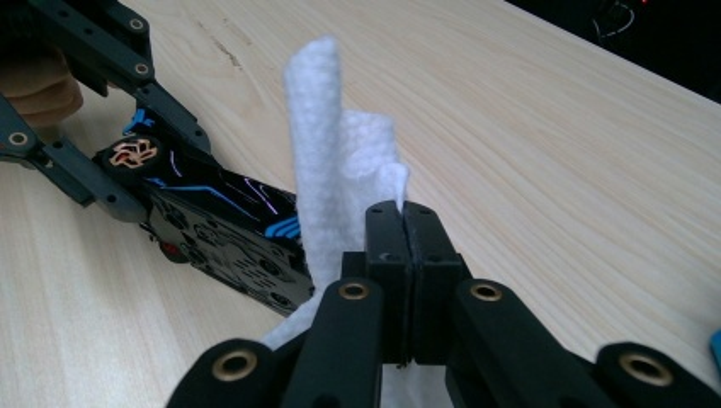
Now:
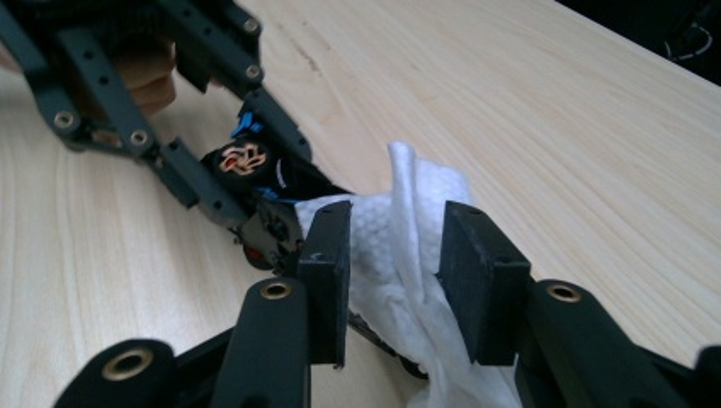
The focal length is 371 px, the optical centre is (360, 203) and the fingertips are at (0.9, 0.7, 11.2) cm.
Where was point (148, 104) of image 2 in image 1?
[52, 110]
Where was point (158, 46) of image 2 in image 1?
[48, 51]
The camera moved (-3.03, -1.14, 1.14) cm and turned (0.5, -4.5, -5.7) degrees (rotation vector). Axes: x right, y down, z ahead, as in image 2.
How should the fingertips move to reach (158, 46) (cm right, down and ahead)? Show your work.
Same point in image 1: (48, 51)
Lens distortion: small
Without the rotation = (48, 51) rotated by (-0.5, 4.5, 5.7) degrees = (111, 36)
Shift in x = 111 - 158 = -47 px
Pixels from centre = 111 - 360 = -249 px
Depth = (focal length * move right - pixels from centre * move ahead) / shift = (371 * (-3.03) - (-249) * 1.14) / (-47) = (-1124.13 - (-283.86)) / (-47) = -840.27 / (-47) = 17.9 cm
Right of the camera = (x - centre x) * depth / focal length = (158 - 360) * 17.9 / 371 = -9.7 cm
Down from the camera = (y - centre y) * depth / focal length = (46 - 203) * 17.9 / 371 = -7.6 cm
From the fingertips = (right, down, depth) - fingertips = (-9.7, -7.6, 17.9) - (0.9, 0.7, 11.2) = (-10.6, -8.3, 6.7) cm
Would closing now pinch that exact spot? no
